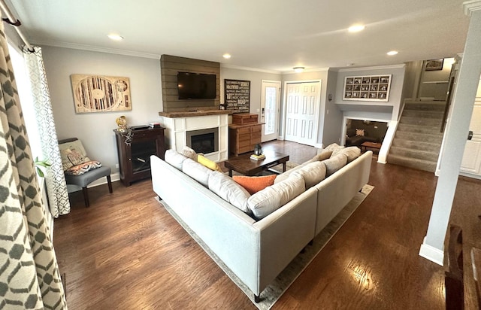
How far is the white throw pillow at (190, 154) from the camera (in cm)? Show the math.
Edge pixels: (182, 149), (197, 156)
Actual span ~ 23.0 cm
Span in the image = sqrt((197 - 182)**2 + (156 - 149)**2) = 17 px
Focal length ~ 220 px
Depth = focal length * actual span / span in the image = 220 * 23.0 / 17 = 297.6 cm
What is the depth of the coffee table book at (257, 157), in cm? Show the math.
Edge pixels: (250, 157), (265, 157)
Actual span ~ 28.0 cm
Span in the image = 265 - 250 = 15 px
Depth = focal length * actual span / span in the image = 220 * 28.0 / 15 = 410.7 cm
